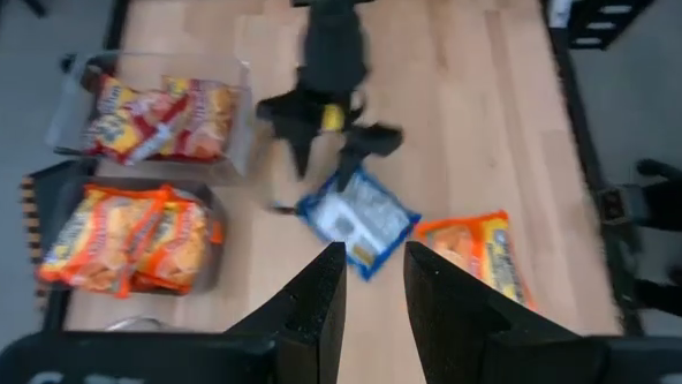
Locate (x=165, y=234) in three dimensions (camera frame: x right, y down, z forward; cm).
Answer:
(-21.6, 5.2, 45.6)

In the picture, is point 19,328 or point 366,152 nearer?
point 366,152

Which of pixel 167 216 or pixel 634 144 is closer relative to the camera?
pixel 167 216

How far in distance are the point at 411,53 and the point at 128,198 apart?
1.543ft

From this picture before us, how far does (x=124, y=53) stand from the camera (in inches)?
24.52

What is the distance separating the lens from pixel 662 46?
1547 millimetres

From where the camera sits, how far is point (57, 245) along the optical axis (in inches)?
16.88

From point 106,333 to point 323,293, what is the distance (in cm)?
4.2

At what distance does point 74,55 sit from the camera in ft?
1.90

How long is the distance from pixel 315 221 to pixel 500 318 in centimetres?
43.0

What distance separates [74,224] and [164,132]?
0.496 ft

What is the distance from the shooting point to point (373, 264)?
46.8 cm

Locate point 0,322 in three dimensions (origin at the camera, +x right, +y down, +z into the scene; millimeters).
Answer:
(-1193, 456, 1287)

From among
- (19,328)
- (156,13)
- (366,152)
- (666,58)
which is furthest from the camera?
(666,58)

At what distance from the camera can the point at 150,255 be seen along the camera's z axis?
44.9 cm

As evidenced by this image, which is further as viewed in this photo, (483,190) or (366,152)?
(483,190)

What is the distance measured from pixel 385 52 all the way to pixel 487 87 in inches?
6.80

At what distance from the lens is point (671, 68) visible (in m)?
1.51

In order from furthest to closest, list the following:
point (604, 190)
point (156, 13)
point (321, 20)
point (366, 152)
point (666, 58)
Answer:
point (666, 58) > point (156, 13) > point (604, 190) > point (366, 152) > point (321, 20)

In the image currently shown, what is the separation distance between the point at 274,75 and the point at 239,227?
25.6cm

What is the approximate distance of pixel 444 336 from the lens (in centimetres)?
7.5

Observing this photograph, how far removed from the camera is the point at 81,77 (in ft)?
1.67

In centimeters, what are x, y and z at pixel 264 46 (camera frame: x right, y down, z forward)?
(-12.9, -24.5, 62.5)
